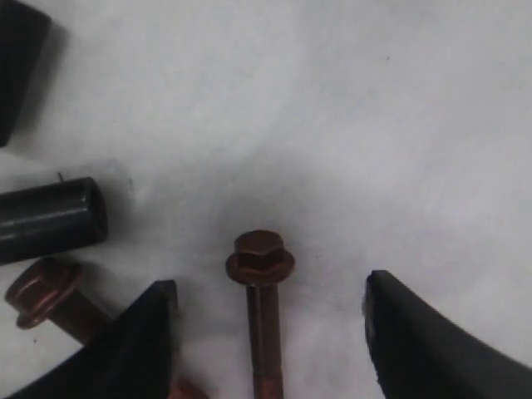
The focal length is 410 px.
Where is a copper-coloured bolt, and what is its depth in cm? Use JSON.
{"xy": [45, 293], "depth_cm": 9.8}
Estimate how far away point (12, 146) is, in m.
0.102
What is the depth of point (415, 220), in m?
0.141
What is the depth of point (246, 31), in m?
0.109
